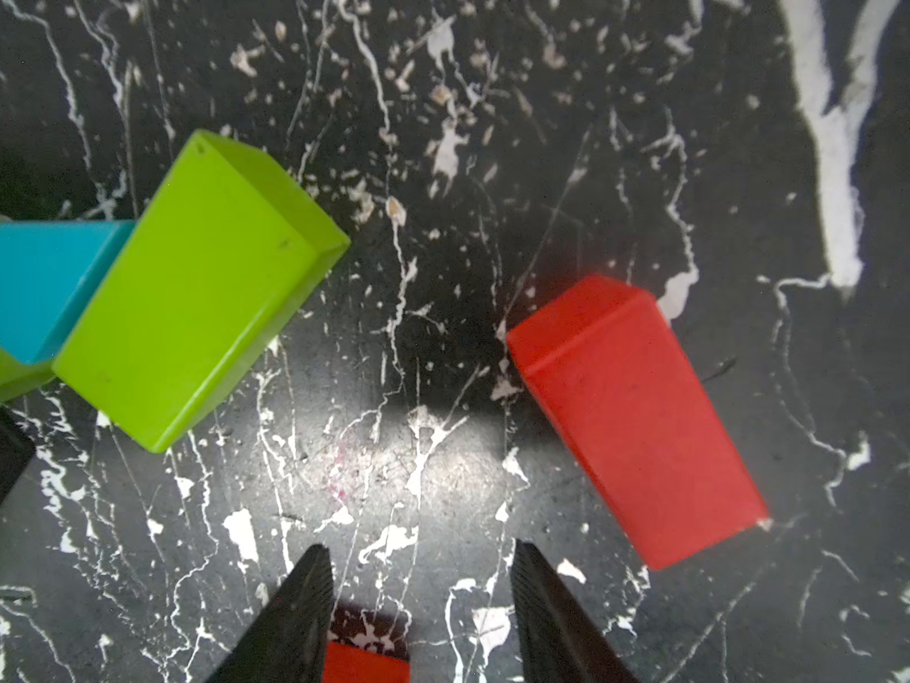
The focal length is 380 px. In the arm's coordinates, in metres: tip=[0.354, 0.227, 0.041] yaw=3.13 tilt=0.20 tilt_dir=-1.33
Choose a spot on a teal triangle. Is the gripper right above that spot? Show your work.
Teal triangle: at (16, 276)
Spot straight below the gripper: (434, 490)
Offset right in the picture ≈ -0.085 m
Offset up in the picture ≈ 0.065 m
Picture right, in the arm's axes = (cos(yaw), sin(yaw)) = (cos(3.13), sin(3.13)) = (-1.000, 0.012)
Picture up, in the arm's axes = (-sin(yaw), cos(yaw)) = (-0.012, -1.000)
Move = offset right · picture right + offset up · picture up = -0.085 · (-1.000, 0.012) + 0.065 · (-0.012, -1.000) = (0.084, -0.066) m
Target = tip + move = (0.354, 0.227) + (0.084, -0.066) = (0.438, 0.161) m
Distance to move = √(0.084² + (-0.066)²) = 0.107 m
Lined up (within 0.02 m)? 0.107 ≥ 0.02, so no
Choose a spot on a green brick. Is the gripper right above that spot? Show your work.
Green brick: at (236, 245)
Spot straight below the gripper: (434, 490)
Offset right in the picture ≈ -0.038 m
Offset up in the picture ≈ 0.072 m
Picture right, in the arm's axes = (cos(yaw), sin(yaw)) = (cos(3.13), sin(3.13)) = (-1.000, 0.012)
Picture up, in the arm's axes = (-sin(yaw), cos(yaw)) = (-0.012, -1.000)
Move = offset right · picture right + offset up · picture up = -0.038 · (-1.000, 0.012) + 0.072 · (-0.012, -1.000) = (0.037, -0.072) m
Target = tip + move = (0.354, 0.227) + (0.037, -0.072) = (0.391, 0.155) m
Distance to move = √(0.037² + (-0.072)²) = 0.081 m
Lined up (within 0.02 m)? 0.081 ≥ 0.02, so no
